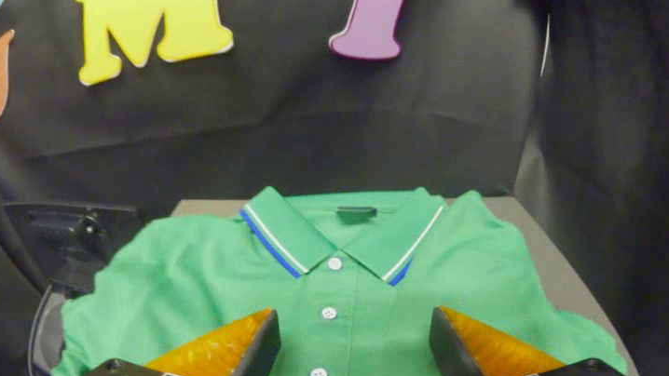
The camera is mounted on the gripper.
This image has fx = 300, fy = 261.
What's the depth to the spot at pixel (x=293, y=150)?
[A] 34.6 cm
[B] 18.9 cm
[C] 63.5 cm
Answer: [C]
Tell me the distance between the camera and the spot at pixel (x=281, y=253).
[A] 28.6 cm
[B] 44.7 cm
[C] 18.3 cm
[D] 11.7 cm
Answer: [C]
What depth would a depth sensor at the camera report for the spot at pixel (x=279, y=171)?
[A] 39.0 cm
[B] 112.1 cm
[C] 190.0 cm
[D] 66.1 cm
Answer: [D]
